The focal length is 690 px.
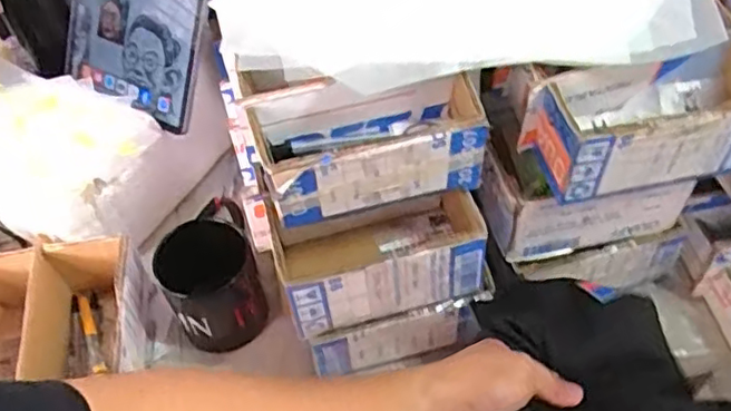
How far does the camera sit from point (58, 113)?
67.8 centimetres

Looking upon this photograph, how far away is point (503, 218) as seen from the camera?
0.57 meters

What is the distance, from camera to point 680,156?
1.610 ft

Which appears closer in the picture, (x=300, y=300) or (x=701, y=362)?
(x=300, y=300)

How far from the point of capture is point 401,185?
1.616 feet

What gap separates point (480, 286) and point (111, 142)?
0.36 m

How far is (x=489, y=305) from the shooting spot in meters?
0.54

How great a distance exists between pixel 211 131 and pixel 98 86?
120 millimetres

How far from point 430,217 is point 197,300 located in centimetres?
20.7

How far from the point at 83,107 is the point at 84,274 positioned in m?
0.16

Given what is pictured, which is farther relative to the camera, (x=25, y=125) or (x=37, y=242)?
(x=25, y=125)

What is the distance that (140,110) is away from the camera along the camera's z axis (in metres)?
0.67

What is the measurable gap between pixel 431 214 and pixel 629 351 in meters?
0.19

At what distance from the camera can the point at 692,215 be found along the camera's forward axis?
2.040 ft

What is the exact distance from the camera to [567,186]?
0.49 metres

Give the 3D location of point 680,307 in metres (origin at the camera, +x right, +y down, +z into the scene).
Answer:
(0.284, 0.092, 0.624)

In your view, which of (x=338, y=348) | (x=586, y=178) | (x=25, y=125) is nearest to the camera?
(x=586, y=178)

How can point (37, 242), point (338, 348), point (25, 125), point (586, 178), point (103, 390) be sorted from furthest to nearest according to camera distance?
point (25, 125), point (37, 242), point (338, 348), point (586, 178), point (103, 390)

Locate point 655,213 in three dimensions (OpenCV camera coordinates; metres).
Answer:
(0.236, 0.006, 0.565)

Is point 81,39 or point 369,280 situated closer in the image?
point 369,280

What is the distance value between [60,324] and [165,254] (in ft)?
0.60

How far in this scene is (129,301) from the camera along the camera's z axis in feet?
1.93

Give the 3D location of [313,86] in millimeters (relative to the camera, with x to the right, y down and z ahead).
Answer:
(-36, -82, 482)
